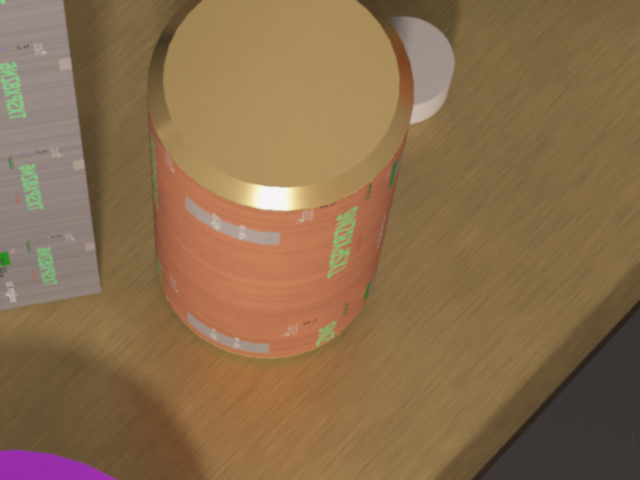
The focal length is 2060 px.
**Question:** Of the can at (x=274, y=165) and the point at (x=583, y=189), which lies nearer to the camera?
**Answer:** the can at (x=274, y=165)

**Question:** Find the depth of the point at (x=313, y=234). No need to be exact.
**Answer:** 51 cm

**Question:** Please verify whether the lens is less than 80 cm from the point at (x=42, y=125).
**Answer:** yep

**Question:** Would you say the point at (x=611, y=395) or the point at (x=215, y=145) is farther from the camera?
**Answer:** the point at (x=611, y=395)

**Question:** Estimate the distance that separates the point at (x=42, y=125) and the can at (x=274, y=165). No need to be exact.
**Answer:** 6 cm

